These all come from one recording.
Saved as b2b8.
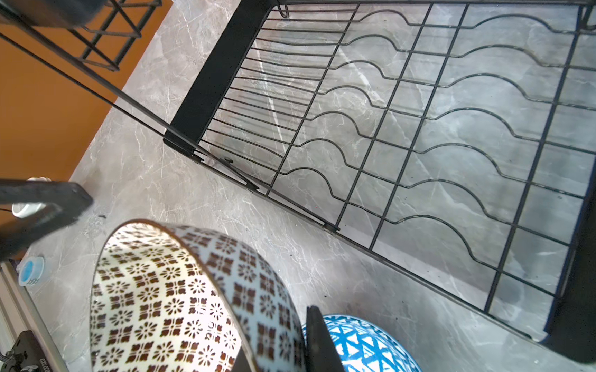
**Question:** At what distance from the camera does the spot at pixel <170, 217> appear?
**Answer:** Maybe 35.5 cm.

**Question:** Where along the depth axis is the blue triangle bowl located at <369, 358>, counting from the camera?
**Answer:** The depth is 14.7 cm.

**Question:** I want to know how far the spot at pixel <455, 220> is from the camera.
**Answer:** Approximately 21.7 cm.

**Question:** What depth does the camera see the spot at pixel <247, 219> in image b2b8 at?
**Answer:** Maybe 30.3 cm.

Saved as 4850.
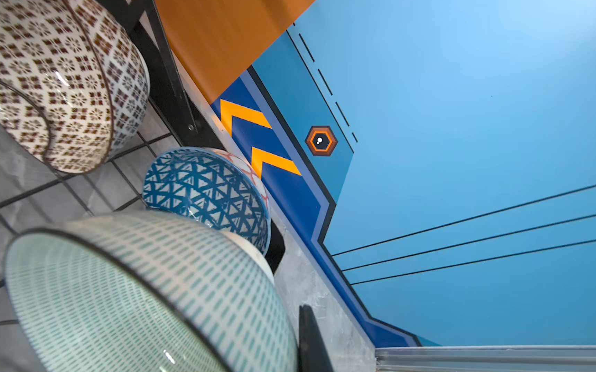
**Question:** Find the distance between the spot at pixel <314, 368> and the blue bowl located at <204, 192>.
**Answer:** It's about 13.1 cm.

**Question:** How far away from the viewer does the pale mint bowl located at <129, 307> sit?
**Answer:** Approximately 11.4 cm.

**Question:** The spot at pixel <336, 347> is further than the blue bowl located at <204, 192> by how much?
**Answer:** Looks like 21.4 cm.

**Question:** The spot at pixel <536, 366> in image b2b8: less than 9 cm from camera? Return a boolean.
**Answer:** false

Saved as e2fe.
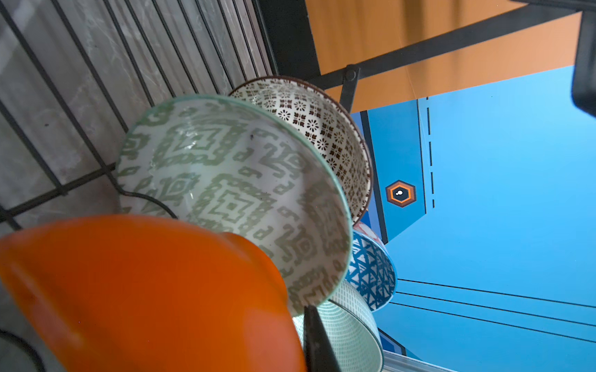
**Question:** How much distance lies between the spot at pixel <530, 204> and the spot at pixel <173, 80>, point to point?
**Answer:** About 43.1 cm apart.

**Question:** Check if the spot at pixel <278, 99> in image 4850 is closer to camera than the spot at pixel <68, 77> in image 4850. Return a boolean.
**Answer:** false

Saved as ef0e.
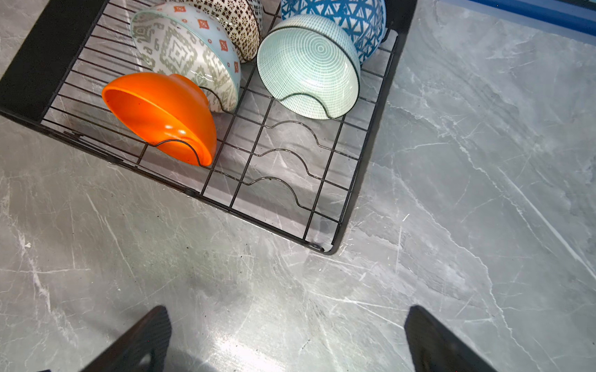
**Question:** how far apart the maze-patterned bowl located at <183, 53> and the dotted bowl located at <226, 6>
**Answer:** Looks like 8.8 cm.

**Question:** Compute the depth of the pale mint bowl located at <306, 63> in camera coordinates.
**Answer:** Approximately 26.2 cm.

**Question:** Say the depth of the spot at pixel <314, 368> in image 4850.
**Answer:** I'd say 6.4 cm.

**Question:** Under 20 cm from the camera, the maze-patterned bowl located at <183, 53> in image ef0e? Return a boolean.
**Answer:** false

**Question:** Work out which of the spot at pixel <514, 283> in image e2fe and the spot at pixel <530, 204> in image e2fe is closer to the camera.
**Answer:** The spot at pixel <530, 204> in image e2fe is the nearer one.

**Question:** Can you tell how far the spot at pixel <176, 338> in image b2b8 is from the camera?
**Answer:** The depth is 13.0 cm.

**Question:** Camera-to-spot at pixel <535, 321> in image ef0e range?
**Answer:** Its depth is about 26.1 cm.

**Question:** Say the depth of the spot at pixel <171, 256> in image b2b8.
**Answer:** Estimated at 12.1 cm.

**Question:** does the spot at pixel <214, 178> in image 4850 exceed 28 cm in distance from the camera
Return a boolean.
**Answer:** false

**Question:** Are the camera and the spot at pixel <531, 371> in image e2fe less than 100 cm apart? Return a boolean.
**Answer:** true

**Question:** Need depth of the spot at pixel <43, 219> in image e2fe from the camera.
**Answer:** It's roughly 10.4 cm from the lens.

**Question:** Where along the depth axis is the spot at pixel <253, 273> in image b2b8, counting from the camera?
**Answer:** Roughly 7.8 cm.

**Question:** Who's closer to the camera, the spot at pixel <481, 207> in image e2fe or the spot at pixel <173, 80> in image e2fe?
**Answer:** The closer one is the spot at pixel <173, 80> in image e2fe.

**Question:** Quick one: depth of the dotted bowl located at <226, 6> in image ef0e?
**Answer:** Roughly 22.9 cm.

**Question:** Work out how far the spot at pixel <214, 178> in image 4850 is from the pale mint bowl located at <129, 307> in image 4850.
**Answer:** Best guess: 8.5 cm.

